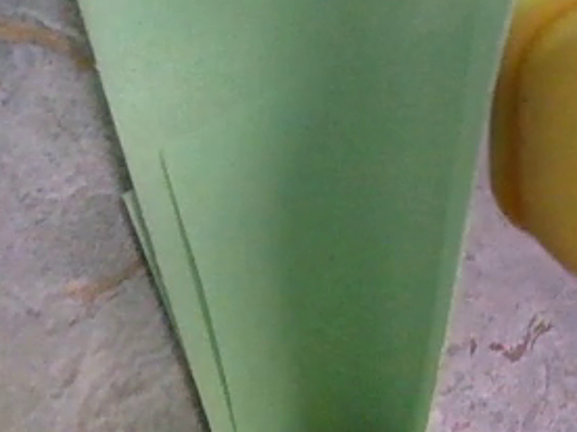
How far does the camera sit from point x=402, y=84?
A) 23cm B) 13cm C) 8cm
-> C) 8cm
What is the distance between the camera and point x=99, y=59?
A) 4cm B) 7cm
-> B) 7cm
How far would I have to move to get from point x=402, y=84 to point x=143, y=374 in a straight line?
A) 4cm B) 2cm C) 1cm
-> A) 4cm
